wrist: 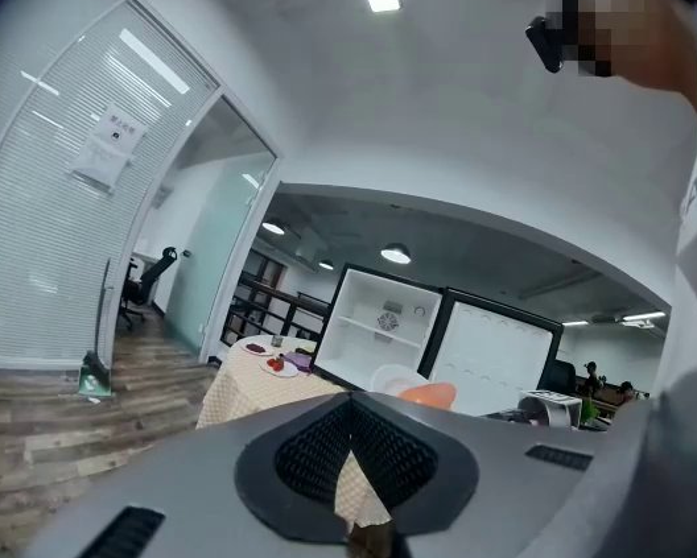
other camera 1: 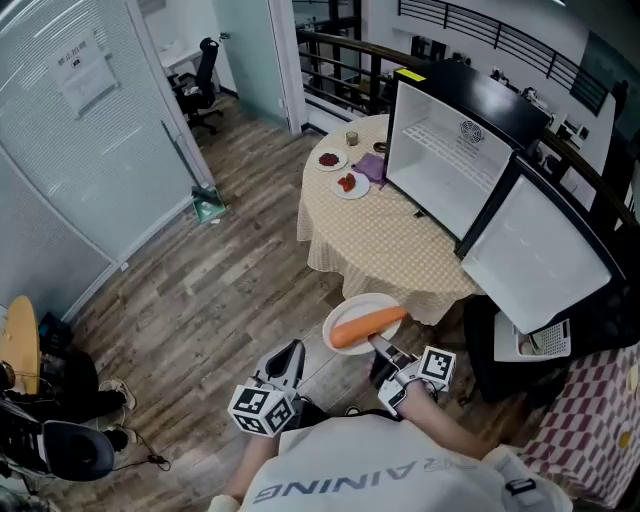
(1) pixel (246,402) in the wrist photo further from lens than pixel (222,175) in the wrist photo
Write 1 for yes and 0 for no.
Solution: 0
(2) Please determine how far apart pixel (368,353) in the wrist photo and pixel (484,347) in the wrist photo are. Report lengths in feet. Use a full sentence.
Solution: distance from pixel (368,353) in the wrist photo to pixel (484,347) in the wrist photo is roughly 1.6 feet
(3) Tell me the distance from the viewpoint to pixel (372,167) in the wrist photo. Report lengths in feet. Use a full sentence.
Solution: The image puts pixel (372,167) in the wrist photo at a depth of 5.8 feet.
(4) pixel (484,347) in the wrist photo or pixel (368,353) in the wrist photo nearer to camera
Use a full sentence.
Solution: Of pixel (368,353) in the wrist photo and pixel (484,347) in the wrist photo, the one nearer the lens is pixel (484,347) in the wrist photo.
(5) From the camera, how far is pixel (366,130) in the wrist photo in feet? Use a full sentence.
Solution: Measured from the camera, pixel (366,130) in the wrist photo is 6.3 feet away.
